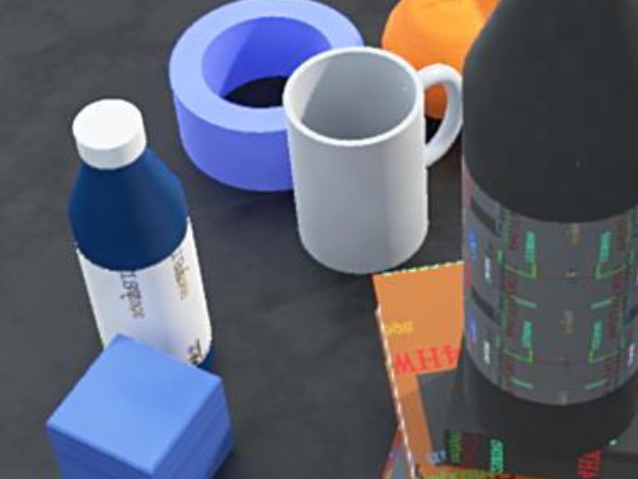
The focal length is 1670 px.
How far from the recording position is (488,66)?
22.20 inches

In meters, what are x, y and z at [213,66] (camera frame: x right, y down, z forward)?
(-0.061, -0.101, 0.970)

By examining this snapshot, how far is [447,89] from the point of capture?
0.892 m

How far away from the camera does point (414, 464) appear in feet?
2.415

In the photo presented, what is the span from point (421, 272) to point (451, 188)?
139mm

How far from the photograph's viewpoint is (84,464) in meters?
0.790

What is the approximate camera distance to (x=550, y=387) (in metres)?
0.659

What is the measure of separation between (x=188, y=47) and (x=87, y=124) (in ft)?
0.734

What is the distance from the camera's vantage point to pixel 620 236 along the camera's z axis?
595 millimetres

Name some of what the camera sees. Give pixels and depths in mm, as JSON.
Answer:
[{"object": "bottle", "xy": [566, 149], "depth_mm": 556}]

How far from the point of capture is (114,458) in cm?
76.6

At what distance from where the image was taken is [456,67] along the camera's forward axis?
3.003ft

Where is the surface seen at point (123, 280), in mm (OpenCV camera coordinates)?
(-91, 19, 781)
